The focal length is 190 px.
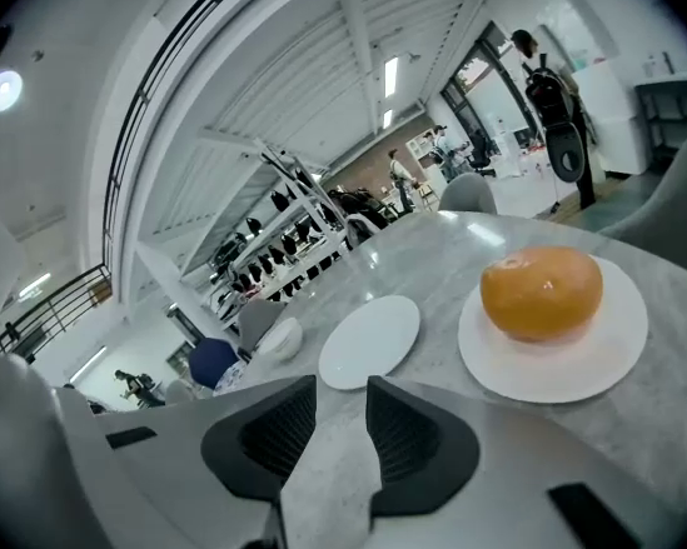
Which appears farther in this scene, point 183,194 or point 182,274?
point 183,194

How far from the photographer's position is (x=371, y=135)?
4367 millimetres

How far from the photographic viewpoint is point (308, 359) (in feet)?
0.989

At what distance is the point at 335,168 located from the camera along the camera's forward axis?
4819 millimetres

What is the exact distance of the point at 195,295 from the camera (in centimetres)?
203.2

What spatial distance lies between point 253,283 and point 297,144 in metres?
2.885

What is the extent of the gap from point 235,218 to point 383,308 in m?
2.127

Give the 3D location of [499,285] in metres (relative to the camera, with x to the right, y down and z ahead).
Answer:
(0.110, 0.007, 0.111)

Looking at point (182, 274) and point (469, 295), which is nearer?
point (469, 295)

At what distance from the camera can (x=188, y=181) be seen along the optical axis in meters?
2.053

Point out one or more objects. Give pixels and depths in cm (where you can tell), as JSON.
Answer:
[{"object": "orange", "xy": [543, 289]}, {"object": "empty white plate", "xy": [372, 340], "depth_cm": 23.4}, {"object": "small white bowl", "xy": [280, 338], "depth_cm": 33.4}]

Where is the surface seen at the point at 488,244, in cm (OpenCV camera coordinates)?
(21.0, -4.6, 23.5)

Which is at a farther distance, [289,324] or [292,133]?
[292,133]

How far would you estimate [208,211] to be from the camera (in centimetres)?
323.2

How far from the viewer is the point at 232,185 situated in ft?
10.123

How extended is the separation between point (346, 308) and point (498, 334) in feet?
0.924

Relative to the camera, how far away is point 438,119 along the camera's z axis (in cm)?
380.1

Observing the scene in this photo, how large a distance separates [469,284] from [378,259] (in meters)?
0.311
